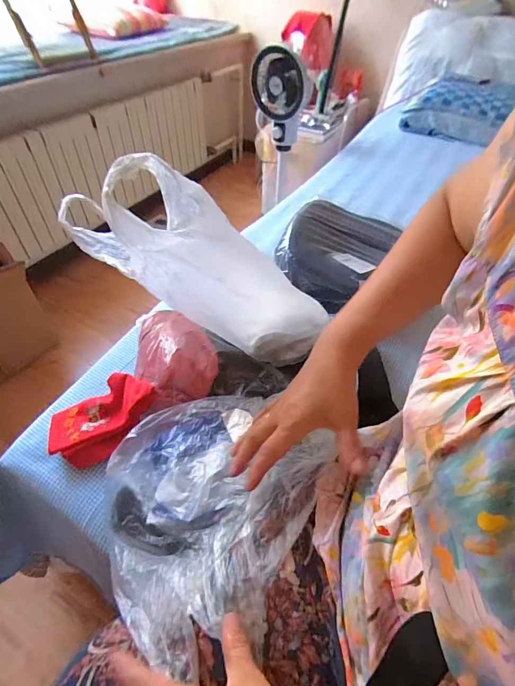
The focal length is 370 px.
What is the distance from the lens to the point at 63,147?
1.479 m

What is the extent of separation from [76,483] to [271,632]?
1.025 feet

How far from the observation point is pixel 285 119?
1343 mm

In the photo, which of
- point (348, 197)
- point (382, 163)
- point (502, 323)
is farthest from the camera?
point (382, 163)

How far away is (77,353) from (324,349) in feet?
4.274

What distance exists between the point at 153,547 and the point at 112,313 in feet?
4.198

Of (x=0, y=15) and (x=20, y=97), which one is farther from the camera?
(x=0, y=15)

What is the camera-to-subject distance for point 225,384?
524 millimetres

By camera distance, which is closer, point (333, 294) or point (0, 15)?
point (333, 294)

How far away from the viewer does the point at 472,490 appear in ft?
0.640

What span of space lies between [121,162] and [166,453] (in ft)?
1.090

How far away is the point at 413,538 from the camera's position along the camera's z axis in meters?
0.266

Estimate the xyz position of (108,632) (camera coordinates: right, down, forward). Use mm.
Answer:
(-151, 295, 372)

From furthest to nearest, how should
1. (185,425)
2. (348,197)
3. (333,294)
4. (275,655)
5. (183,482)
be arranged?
(348,197)
(333,294)
(185,425)
(183,482)
(275,655)

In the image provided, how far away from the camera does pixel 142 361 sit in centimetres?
57.0

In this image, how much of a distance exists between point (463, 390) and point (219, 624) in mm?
285

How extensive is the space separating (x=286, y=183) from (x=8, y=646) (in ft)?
5.695

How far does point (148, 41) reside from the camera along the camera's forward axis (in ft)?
5.468

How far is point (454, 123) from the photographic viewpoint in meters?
1.345

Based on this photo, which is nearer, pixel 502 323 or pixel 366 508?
pixel 502 323

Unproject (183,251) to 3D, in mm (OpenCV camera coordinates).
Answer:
(-85, -105, 419)

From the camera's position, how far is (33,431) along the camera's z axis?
1.763ft

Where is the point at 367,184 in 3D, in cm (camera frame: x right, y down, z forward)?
(33.8, -48.6, 111.8)
